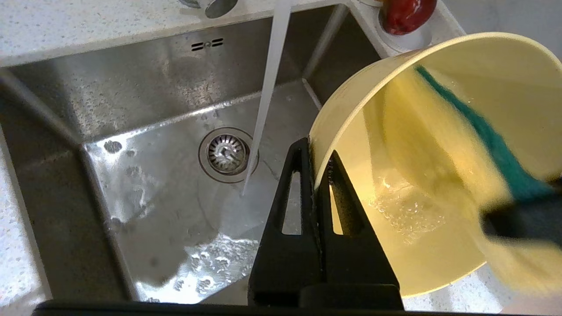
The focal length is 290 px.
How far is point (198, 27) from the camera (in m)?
0.399
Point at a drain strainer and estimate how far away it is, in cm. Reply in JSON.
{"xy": [223, 147], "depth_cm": 56.8}
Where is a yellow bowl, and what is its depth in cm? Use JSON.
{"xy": [502, 69], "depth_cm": 12.8}
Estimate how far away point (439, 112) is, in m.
0.155
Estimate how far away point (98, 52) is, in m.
0.357
